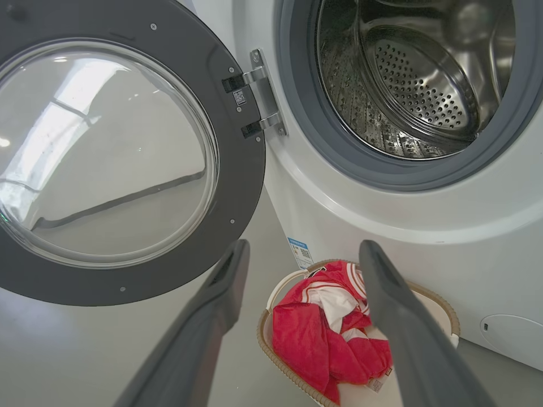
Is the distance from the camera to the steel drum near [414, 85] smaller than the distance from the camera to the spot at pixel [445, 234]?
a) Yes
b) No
b
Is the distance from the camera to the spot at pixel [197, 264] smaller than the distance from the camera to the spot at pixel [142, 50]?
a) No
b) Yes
a
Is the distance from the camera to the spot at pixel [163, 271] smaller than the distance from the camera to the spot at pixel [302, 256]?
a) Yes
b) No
a
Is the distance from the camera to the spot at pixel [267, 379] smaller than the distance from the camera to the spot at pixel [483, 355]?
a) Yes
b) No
b
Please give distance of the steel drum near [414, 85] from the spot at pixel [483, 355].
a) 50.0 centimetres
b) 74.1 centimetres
a
